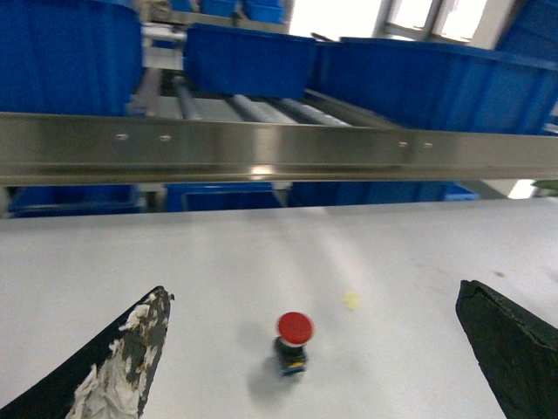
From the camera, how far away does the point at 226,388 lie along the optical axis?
371mm

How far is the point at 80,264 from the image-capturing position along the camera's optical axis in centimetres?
48.0

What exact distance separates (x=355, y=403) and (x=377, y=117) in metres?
0.552

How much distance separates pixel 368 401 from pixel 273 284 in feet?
0.639

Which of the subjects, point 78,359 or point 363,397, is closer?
point 78,359

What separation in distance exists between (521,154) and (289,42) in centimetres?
62.6

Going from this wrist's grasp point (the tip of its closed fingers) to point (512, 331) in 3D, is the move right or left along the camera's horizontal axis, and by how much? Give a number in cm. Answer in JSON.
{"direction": "right", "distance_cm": 4.4}

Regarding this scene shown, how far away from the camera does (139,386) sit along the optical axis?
0.274ft

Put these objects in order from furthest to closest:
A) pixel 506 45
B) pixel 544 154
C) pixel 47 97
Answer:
pixel 506 45 > pixel 544 154 > pixel 47 97

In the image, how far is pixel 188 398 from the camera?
14.02 inches

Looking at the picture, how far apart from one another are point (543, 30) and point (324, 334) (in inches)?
37.41

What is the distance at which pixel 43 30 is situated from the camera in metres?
0.410

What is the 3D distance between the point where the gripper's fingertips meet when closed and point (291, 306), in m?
0.391

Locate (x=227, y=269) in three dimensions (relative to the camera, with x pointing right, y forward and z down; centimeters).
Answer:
(-8.7, 51.8, 7.5)

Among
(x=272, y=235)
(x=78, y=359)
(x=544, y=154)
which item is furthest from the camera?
(x=544, y=154)

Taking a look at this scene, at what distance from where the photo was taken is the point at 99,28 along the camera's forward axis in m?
0.425

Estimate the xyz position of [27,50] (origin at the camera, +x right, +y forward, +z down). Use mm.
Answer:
(-305, 414, -197)

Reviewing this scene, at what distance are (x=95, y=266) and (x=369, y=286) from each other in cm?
39.0

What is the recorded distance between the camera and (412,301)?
0.524m

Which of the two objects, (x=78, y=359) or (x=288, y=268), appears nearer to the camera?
(x=78, y=359)

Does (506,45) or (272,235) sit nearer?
(272,235)

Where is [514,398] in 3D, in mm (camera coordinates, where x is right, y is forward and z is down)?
(54, 84, 43)

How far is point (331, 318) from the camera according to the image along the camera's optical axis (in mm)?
474

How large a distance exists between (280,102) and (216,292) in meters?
0.680

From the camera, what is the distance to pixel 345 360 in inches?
16.60

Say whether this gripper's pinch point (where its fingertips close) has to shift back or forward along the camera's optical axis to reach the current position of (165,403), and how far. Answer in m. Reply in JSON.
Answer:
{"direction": "forward", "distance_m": 0.248}

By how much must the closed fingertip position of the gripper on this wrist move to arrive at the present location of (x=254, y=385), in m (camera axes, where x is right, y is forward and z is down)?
(-0.045, 0.278, 0.157)
